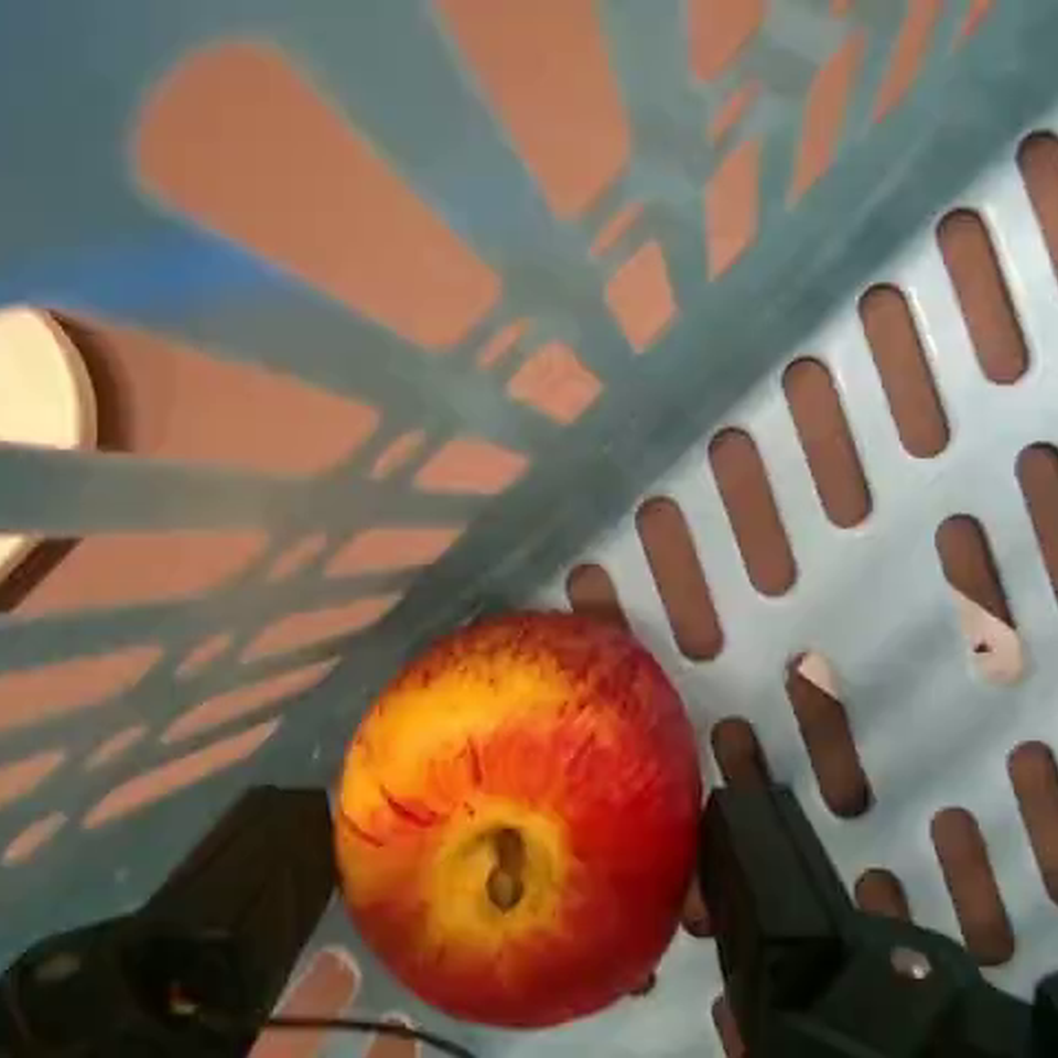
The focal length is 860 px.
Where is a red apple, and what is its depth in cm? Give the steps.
Position in the image: (512, 823)
Edges: (336, 843), (697, 800)
Size in the image = sqrt((697 - 336)^2 + (843 - 800)^2) = 364 px
Actual size ≈ 5.5 cm
Distance = focal length * actual size / size in the image = 860 * 5.5 / 364 = 13.0 cm
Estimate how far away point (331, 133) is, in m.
0.193
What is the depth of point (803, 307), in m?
0.181
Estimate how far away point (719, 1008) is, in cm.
19.4
